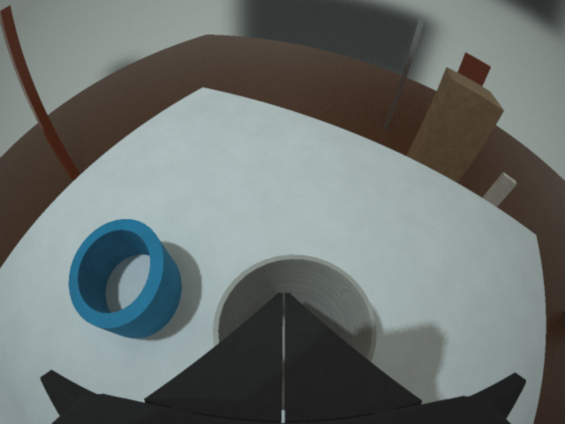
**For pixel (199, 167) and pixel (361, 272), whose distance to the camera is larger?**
Pixel (199, 167).

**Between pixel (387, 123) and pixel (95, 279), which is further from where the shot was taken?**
Pixel (387, 123).

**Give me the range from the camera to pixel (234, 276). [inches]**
8.4 inches.

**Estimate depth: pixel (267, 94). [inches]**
92.5 inches.

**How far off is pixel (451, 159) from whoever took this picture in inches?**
43.0 inches.

